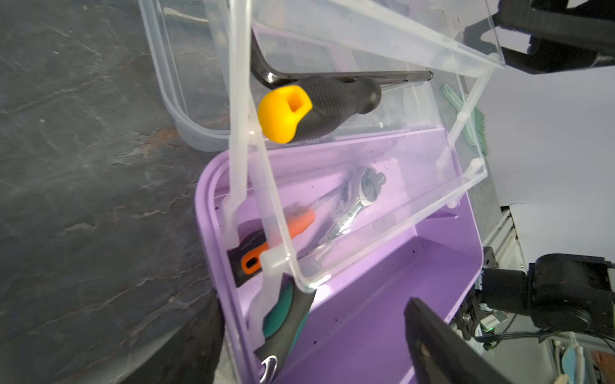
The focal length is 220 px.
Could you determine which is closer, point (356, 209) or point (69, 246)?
point (69, 246)

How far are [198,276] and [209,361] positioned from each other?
0.242 feet

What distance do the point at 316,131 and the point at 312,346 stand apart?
17.1 centimetres

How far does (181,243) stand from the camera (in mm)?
143

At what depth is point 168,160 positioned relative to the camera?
147mm

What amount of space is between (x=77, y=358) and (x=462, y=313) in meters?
0.426

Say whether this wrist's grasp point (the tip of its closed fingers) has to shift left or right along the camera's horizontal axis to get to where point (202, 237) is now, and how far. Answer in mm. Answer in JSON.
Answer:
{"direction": "left", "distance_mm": 43}

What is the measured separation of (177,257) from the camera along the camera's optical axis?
140mm

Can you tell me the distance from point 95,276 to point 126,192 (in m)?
0.046

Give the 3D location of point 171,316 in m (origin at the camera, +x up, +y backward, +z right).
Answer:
(-0.074, -0.134, -0.085)

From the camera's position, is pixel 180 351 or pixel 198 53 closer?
pixel 180 351

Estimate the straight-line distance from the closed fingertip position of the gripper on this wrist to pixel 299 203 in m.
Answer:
0.088

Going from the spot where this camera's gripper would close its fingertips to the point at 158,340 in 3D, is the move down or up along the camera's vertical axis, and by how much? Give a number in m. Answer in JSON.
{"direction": "down", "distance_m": 0.034}

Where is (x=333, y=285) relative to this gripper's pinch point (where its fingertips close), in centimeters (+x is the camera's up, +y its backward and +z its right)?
(-3.4, -10.7, 2.3)

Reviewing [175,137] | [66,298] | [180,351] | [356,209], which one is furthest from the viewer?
[356,209]

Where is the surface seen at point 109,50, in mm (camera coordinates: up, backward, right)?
(84, -138, -128)

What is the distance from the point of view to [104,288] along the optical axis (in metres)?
0.119

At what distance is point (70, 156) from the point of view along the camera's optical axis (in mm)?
120

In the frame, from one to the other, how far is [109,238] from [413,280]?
0.264 m

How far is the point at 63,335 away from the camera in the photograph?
108mm

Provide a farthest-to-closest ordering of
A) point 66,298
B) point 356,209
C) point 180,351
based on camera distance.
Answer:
point 356,209 → point 66,298 → point 180,351

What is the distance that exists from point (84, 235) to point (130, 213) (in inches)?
0.87

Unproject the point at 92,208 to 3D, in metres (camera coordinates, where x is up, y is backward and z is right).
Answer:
(-0.010, -0.122, -0.122)

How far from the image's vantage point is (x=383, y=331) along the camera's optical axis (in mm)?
184

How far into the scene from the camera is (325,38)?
9.5cm

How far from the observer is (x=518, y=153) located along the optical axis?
0.527m

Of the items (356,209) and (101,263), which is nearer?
(101,263)
